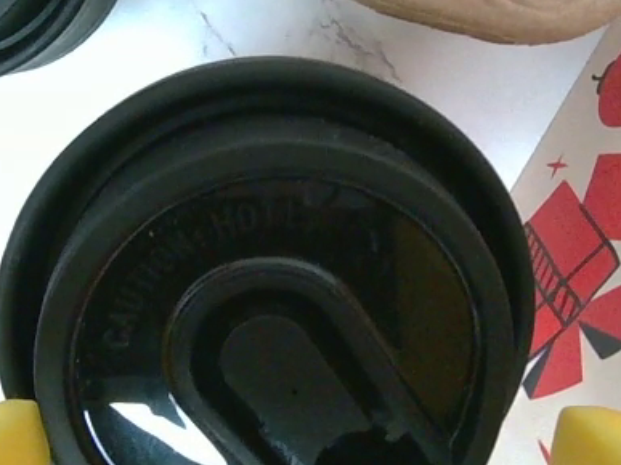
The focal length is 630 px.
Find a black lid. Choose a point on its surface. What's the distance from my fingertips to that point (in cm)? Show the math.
Where the fingertips would meet: at (300, 434), depth: about 9.3 cm
Black lid: at (262, 318), depth: about 8.6 cm
Forward = object depth - fingertip depth = 8.6 - 9.3 = -0.7 cm
Right of the fingertips: about -0.5 cm
Down from the fingertips: about -1.9 cm
Total distance = sqrt(forward^2 + right^2 + down^2) = sqrt((-0.7)^2 + (-0.5)^2 + (-1.9)^2) = 2.1 cm
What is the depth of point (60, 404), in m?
0.09
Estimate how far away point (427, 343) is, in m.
0.09
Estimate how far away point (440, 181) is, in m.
0.10
